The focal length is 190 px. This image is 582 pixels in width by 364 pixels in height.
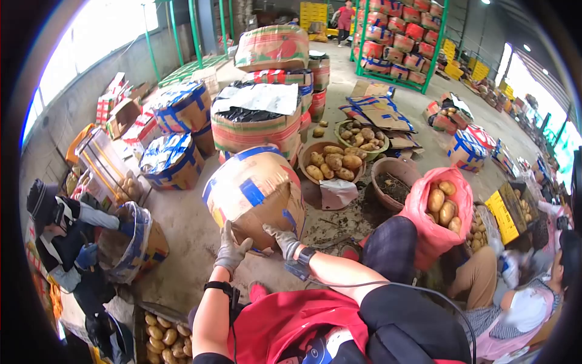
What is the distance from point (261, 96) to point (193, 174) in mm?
730

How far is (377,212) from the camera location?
1054mm

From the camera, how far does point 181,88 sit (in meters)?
1.037

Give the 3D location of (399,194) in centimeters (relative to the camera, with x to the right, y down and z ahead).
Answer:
(60.4, 1.9, 106.2)

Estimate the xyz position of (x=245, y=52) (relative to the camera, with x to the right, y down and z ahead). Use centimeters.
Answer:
(-36.1, -87.8, 88.7)

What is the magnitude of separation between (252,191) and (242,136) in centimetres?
33.3

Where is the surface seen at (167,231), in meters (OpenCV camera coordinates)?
(-0.881, 0.258, 0.956)

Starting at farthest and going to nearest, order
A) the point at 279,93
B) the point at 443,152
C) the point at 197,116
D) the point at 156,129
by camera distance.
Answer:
the point at 443,152 → the point at 156,129 → the point at 197,116 → the point at 279,93

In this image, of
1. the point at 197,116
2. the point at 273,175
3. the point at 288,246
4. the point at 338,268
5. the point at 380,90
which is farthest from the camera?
the point at 380,90

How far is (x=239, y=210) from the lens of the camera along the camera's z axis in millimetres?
583

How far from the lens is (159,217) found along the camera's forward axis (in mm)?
1004

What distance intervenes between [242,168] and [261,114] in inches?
10.00

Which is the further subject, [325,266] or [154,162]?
[154,162]

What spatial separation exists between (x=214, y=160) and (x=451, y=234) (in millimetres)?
1402

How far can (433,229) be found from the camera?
20.13 inches

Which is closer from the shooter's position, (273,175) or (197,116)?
(273,175)

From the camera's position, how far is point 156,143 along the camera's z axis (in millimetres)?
1065

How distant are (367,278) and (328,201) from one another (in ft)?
2.309

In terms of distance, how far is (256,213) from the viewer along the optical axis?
1.885 feet

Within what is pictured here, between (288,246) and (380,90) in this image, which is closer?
(288,246)

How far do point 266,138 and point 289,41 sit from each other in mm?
661

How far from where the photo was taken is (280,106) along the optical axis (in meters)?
0.752

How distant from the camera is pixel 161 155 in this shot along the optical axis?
0.984 meters
